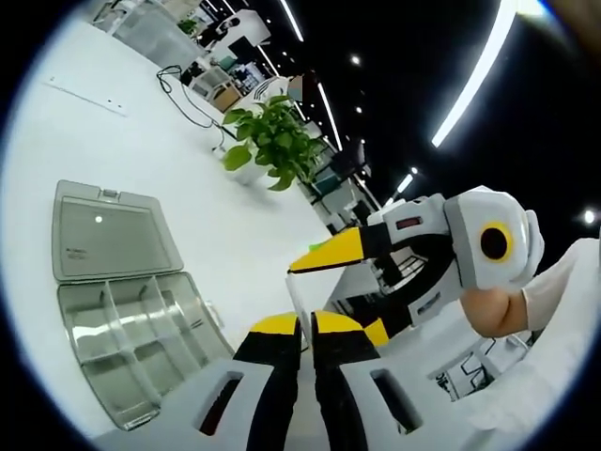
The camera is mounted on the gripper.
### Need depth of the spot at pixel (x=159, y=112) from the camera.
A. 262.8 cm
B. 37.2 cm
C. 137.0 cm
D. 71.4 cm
B

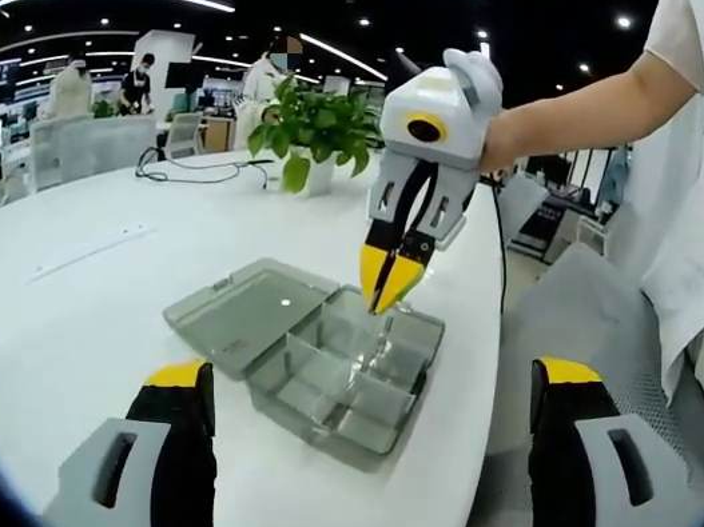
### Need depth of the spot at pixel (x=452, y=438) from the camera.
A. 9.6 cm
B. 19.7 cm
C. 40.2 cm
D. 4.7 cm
B

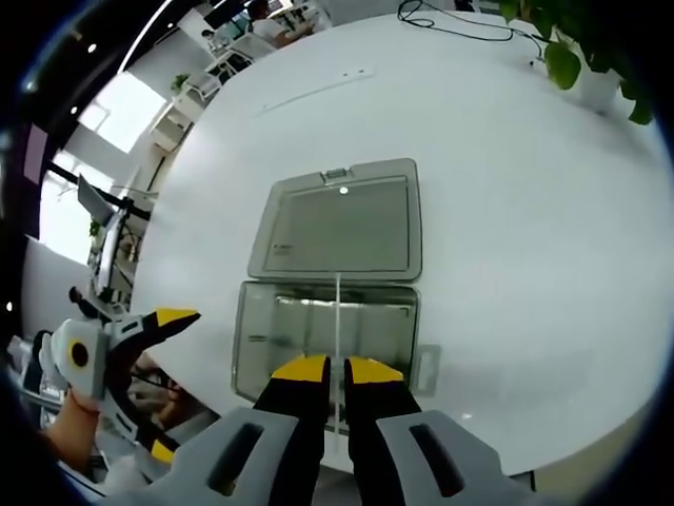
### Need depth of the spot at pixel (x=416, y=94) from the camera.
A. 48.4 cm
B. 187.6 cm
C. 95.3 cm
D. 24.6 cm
D

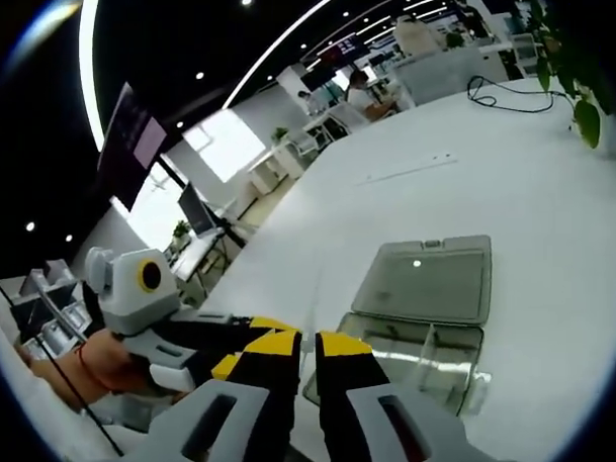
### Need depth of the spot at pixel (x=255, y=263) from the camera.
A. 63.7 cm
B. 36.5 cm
A

